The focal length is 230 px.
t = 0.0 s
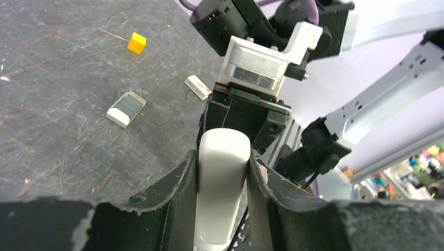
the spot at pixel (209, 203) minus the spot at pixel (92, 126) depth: -5.8 inches.
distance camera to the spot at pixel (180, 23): 26.2 inches.
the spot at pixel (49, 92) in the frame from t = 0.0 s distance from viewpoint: 11.0 inches.
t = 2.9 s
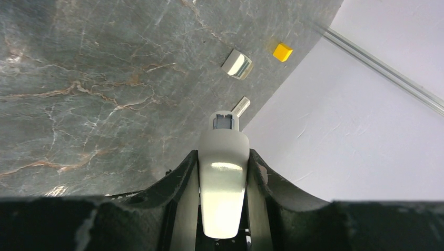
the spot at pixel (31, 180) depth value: 6.5 inches.
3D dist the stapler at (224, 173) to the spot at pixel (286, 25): 13.9 inches.
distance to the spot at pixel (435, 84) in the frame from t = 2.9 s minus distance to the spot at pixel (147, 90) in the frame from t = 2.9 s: 20.2 inches.
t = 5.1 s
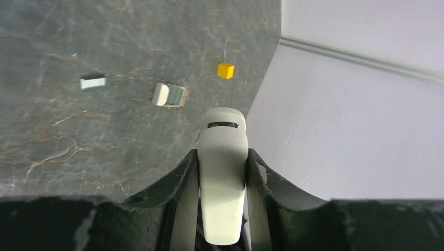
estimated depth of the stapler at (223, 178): 5.3 inches.
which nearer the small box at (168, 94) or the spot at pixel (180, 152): The small box at (168, 94).
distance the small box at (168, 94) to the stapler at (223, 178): 8.6 inches.
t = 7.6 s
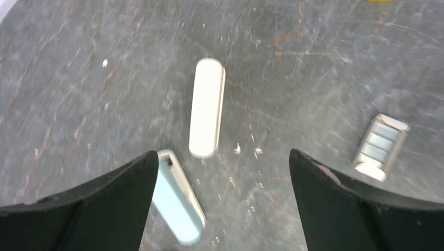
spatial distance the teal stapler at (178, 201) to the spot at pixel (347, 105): 8.5 inches.
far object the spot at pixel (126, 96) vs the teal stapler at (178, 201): The spot at pixel (126, 96).
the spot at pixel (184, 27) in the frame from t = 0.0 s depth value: 26.5 inches.
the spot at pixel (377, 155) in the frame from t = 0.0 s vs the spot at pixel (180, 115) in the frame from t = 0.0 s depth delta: 11.7 inches.
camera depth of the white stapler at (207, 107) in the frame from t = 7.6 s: 9.4 inches.
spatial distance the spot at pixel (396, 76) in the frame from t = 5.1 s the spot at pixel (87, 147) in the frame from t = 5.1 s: 36.6 inches.
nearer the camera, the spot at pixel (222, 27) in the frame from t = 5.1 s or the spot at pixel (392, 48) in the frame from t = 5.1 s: The spot at pixel (222, 27) in the frame from t = 5.1 s.
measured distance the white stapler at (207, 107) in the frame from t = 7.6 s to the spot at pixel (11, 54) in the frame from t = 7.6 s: 11.4 inches.
